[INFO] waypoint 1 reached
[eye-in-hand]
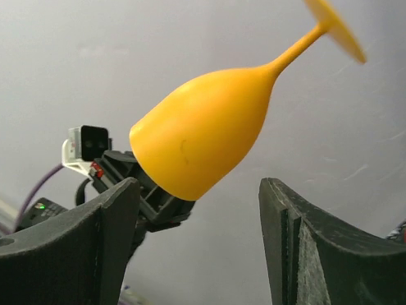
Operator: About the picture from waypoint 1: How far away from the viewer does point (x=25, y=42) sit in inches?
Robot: 23.9 in from the camera.
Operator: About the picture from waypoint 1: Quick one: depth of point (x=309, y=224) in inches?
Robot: About 3.4 in.
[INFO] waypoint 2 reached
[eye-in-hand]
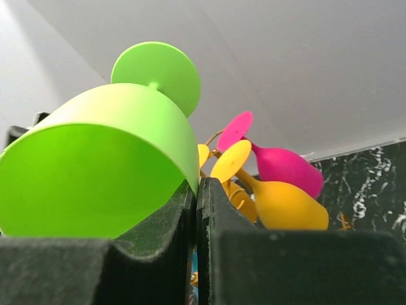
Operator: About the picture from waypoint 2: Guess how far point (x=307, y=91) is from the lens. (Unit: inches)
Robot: Its depth is about 30.2 in.
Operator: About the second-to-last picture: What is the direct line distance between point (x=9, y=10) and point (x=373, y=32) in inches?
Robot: Around 26.9 in.
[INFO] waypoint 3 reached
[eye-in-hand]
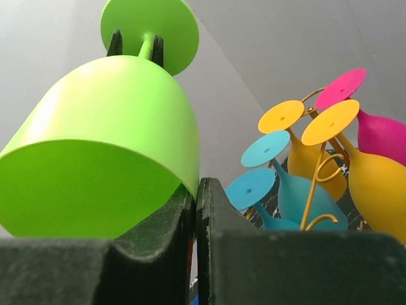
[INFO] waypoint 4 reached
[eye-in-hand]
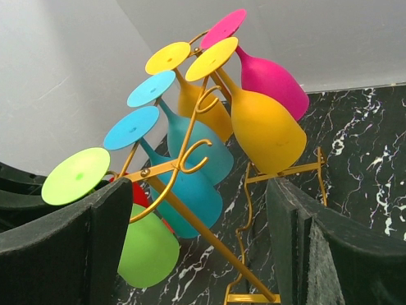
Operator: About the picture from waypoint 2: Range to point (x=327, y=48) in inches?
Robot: Looks like 26.6 in.
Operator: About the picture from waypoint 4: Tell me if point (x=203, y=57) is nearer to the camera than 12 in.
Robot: No
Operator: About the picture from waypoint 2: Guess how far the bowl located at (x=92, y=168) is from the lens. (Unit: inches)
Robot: I'd estimate 6.4 in.
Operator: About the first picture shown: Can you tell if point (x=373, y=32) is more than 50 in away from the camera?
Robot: No
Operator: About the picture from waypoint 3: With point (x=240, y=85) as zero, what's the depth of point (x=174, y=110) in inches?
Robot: Just about -34.4 in.
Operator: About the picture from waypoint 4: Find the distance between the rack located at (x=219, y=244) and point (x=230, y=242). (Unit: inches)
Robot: It's about 10.3 in.
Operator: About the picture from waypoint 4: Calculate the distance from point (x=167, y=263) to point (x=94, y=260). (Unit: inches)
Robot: Best guess: 11.9 in.
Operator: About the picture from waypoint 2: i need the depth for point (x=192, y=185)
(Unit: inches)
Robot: The camera is 5.0 in from point (x=192, y=185).
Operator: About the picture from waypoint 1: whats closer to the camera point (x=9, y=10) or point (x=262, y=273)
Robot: The closer one is point (x=9, y=10).
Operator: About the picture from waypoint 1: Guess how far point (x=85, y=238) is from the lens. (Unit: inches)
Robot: Estimated at 3.4 in.
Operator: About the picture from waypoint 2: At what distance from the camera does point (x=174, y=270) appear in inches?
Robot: Roughly 3.0 in.
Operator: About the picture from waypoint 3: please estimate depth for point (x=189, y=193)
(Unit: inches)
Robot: The camera is 4.8 in from point (x=189, y=193).
